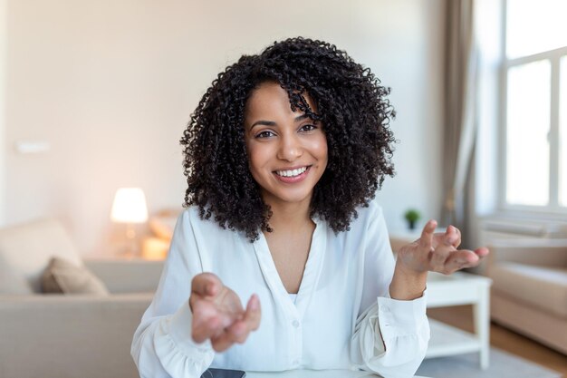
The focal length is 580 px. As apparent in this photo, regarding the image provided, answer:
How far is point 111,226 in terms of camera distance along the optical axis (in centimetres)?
480

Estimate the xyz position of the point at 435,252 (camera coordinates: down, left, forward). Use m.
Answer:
(0.11, -0.26, 0.98)

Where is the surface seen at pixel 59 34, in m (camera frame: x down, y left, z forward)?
(-1.22, 1.78, 4.61)

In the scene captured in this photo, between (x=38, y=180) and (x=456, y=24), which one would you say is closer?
(x=38, y=180)

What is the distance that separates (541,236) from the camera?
4613 millimetres

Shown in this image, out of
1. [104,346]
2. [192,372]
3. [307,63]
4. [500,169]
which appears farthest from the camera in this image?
[500,169]

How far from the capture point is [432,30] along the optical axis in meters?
5.89

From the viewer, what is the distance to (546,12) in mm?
4891

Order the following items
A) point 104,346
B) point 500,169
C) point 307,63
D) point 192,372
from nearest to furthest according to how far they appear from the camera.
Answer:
point 192,372 → point 307,63 → point 104,346 → point 500,169

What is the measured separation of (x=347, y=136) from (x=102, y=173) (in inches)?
151

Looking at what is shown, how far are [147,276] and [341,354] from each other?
1984 mm

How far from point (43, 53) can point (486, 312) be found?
12.2ft

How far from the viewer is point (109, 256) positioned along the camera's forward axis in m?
4.79

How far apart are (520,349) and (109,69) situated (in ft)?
12.1

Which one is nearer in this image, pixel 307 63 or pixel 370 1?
pixel 307 63

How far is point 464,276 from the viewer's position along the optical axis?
3320 millimetres

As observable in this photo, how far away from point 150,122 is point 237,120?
3.80 meters

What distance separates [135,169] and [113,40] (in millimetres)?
1078

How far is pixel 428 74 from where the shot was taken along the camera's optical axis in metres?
5.87

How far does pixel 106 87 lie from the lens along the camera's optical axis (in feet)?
15.6

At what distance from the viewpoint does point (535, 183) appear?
16.5 ft

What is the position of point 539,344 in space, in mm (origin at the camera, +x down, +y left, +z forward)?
(950, -1569, 3557)

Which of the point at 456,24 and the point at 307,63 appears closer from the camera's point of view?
the point at 307,63
